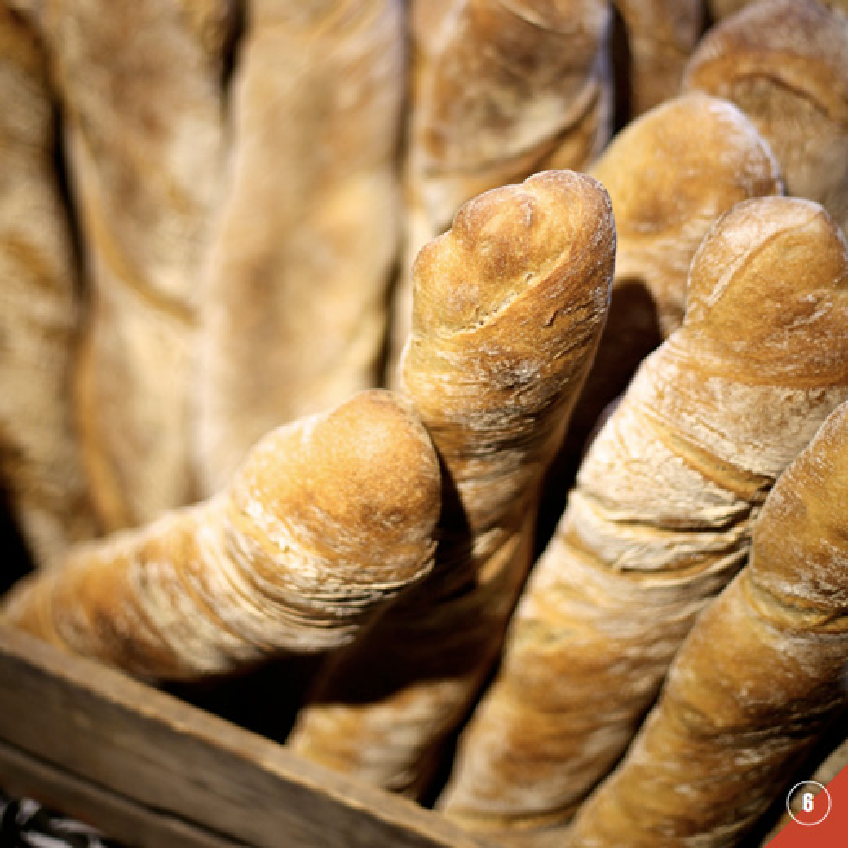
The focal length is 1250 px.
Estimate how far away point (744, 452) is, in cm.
55.6
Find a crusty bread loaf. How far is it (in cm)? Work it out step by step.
Position in the image: (486, 450)
Edge pixels: (379, 783), (560, 172)
Span in pixels = √((560 − 379)² + (783 − 172)²) = 637 px
Physical span ≈ 28.0 cm
Distance = focal length × physical span / span in pixels = 1250 × 28.0 / 637 = 54.9 cm
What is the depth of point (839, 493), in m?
0.523
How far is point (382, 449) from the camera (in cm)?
53.2
